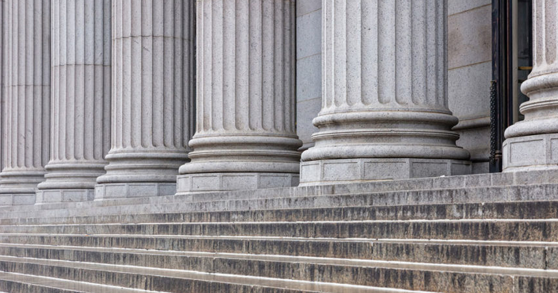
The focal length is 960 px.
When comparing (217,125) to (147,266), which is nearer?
(147,266)

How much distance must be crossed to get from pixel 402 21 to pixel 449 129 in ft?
6.39

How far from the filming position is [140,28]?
23.2m

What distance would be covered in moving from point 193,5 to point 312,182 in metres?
9.84

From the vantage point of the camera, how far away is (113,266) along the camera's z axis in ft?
48.7

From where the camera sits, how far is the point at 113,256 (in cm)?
1523

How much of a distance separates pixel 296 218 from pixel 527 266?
547cm

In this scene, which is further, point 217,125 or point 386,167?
point 217,125

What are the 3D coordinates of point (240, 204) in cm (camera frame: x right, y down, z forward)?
(-62, 93, 1539)

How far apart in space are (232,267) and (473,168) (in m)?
8.26

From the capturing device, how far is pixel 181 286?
1164 cm

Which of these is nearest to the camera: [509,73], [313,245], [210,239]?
[313,245]

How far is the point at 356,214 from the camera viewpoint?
39.4 ft

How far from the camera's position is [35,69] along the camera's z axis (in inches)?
1216

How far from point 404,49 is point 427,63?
1.52 feet

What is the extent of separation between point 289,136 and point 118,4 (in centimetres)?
634

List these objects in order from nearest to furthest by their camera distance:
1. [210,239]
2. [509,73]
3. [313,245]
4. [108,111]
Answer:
[313,245]
[210,239]
[509,73]
[108,111]

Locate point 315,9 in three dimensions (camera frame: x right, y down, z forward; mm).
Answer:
(959, -3583, 25008)

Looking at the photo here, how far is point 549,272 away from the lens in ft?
25.6

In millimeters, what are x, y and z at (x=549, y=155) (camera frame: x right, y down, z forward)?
(3252, 110, 11544)

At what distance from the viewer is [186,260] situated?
43.0 ft

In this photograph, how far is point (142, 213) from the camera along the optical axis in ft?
59.7

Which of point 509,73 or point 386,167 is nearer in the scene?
point 386,167
